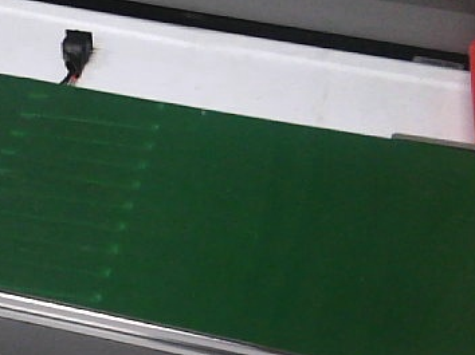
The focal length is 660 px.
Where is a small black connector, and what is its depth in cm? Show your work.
Location: (77, 46)
Edges: (77, 31), (77, 78)
Size in the image = 78 − 31 = 47 px
Real size ≈ 3.8 cm
Distance from the camera = focal length × real size ÷ size in the image = 660 × 3.8 ÷ 47 = 53.4 cm
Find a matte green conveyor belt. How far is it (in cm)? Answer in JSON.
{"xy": [325, 245], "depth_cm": 32.5}
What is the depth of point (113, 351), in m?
0.323
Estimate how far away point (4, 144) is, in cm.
36.3
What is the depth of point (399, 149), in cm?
36.3
